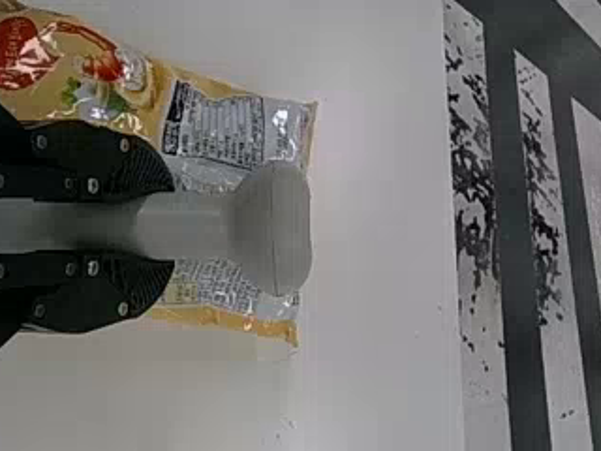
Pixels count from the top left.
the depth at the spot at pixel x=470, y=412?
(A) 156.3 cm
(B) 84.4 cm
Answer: (A)
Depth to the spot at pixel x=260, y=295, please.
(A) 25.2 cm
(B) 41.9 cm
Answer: (A)
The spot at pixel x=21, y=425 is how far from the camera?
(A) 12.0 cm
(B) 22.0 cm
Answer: (B)
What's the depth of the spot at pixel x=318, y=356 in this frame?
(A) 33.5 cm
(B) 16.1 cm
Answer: (A)
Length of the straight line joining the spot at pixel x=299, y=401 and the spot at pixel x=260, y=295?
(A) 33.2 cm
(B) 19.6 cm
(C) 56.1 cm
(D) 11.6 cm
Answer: (D)
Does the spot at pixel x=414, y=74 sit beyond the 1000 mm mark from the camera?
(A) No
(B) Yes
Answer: (A)
